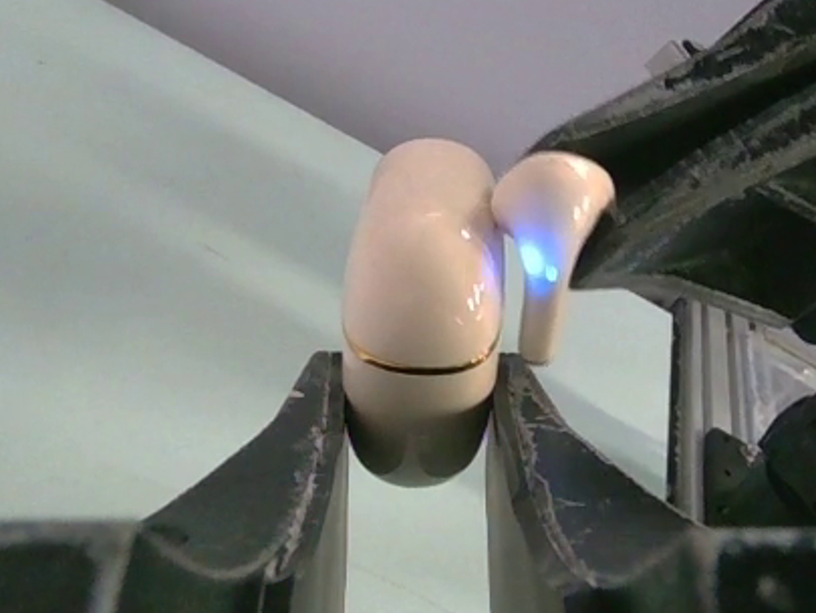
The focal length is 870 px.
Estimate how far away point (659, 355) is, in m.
0.80
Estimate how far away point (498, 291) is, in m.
0.12
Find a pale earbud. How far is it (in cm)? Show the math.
Location: (424, 271)
Edges: (411, 485), (432, 139)
Apparent size = √((432 - 411)² + (485 - 139)²) = 347 px
True size ≈ 5.0 cm
Depth = focal length × true size / apparent size = 870 × 5.0 / 347 = 12.5 cm
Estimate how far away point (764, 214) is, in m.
0.16
